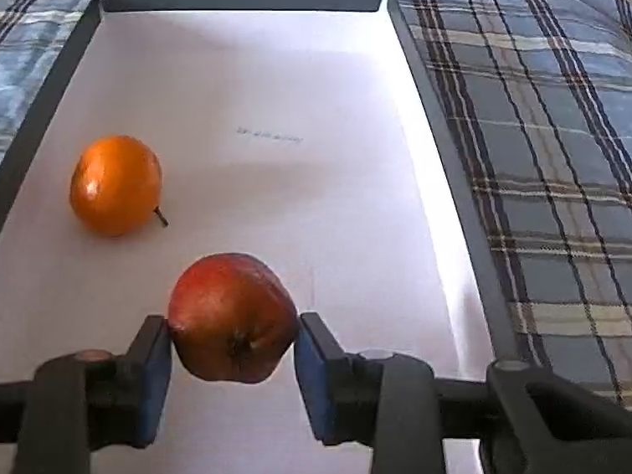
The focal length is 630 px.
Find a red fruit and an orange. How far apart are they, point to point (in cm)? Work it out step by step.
Red fruit: pixel (229, 311), depth: about 13.6 cm
Orange: pixel (118, 174), depth: about 23.4 cm
Offset in the image plane: about 5.2 cm
Depth offset = 23.4 - 13.6 = 9.8 cm
Total distance = sqrt(offset in the image plane^2 + depth offset^2) = sqrt(5.2^2 + 9.8^2) = 11.1 cm
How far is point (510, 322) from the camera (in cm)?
17.5
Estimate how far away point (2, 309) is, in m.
0.210
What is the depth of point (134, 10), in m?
0.357
